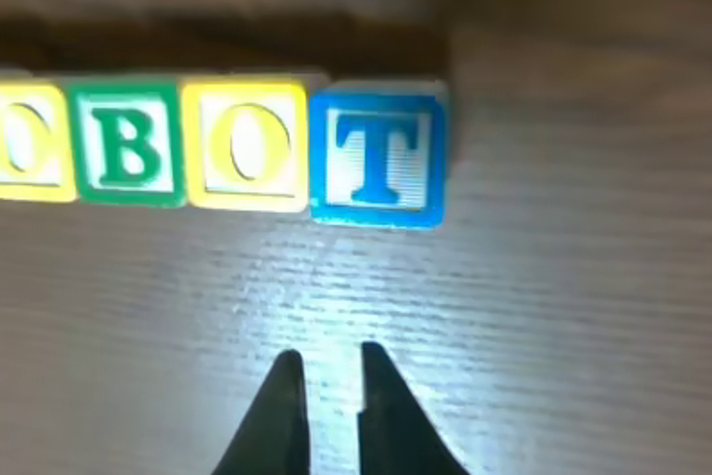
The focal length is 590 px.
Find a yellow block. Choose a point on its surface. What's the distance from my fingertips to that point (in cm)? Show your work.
Where the fingertips would meet: pixel (313, 397), depth ~ 9.5 cm
Yellow block: pixel (15, 112), depth ~ 14.6 cm
Forward = object depth - fingertip depth = 14.6 - 9.5 = 5.1 cm
Right of the fingertips ~ -7.5 cm
Down from the fingertips ~ -5.2 cm
Total distance = sqrt(forward**2 + right**2 + down**2) = sqrt(5.1**2 + (-7.5)**2 + (-5.2)**2) = 10.5 cm
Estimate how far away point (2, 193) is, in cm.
15.3
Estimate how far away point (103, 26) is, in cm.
16.7
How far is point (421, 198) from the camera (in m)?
0.128
